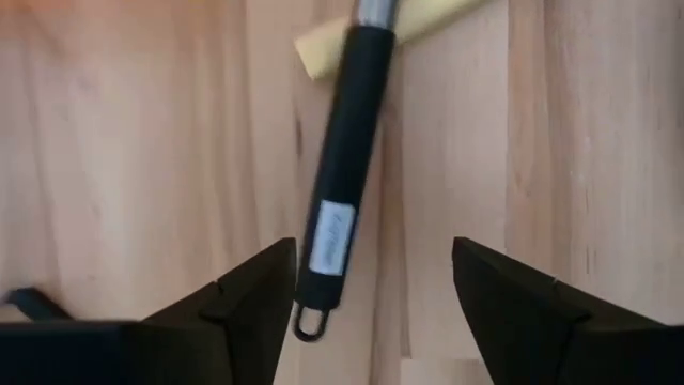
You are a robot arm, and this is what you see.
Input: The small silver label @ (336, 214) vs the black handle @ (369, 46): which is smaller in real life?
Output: The small silver label.
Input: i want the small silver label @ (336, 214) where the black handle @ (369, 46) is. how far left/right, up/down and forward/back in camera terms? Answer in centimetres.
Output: 1.2 cm right, 6.2 cm up, 0.3 cm back.
